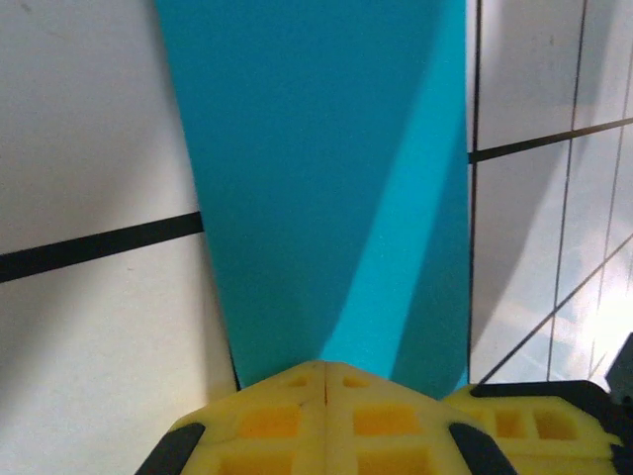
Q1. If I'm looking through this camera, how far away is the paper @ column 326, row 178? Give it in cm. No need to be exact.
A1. It's about 9 cm away.

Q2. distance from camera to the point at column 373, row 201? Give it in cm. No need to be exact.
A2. The depth is 10 cm.

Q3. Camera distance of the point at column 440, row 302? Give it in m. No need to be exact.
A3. 0.14 m.

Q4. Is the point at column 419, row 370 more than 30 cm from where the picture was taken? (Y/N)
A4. N.

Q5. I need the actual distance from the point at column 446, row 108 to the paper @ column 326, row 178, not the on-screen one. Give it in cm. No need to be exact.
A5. It's about 5 cm.

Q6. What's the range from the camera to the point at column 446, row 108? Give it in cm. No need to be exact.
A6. About 12 cm from the camera.

